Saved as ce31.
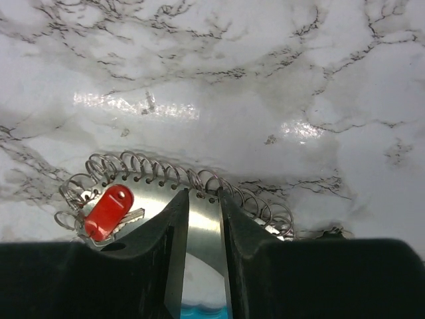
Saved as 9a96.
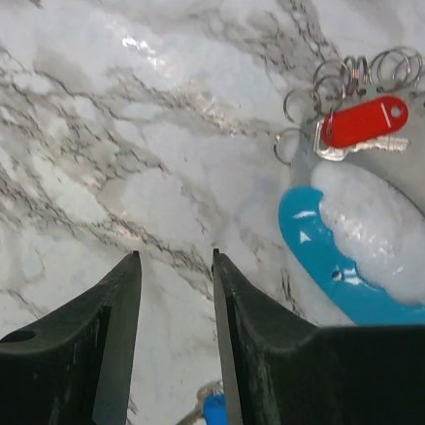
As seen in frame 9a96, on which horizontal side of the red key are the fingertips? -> Left
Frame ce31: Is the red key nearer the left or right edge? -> Left
